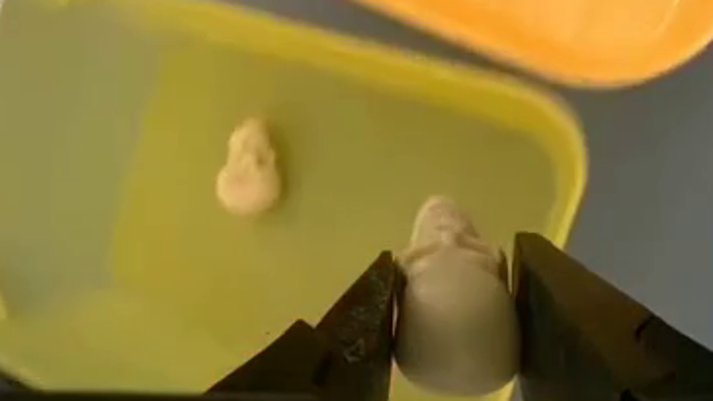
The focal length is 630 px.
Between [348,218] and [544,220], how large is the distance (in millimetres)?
68

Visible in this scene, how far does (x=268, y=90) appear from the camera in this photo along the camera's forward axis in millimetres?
237

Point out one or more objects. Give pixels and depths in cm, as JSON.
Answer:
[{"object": "cream-white trinket", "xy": [450, 315], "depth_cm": 8.5}, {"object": "green tray", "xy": [110, 96], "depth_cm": 24.9}]

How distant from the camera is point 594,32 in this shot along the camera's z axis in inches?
7.57

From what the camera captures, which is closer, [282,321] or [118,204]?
[282,321]

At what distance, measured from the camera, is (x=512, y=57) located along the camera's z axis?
0.481 ft

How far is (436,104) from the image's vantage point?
213mm

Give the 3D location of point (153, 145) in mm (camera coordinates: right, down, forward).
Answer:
(-83, -23, 258)

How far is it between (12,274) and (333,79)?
0.137 metres

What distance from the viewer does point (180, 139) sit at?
0.253 m

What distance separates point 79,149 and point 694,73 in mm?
218

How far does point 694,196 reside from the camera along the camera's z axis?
7.35 inches

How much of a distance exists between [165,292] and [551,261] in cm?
20.0

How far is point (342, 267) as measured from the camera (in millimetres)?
230

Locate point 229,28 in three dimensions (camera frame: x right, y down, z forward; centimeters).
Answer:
(-4.0, -5.5, 19.8)

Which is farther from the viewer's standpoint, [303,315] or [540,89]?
[303,315]

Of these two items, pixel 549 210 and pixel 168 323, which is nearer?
pixel 549 210

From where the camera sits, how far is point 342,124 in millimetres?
227
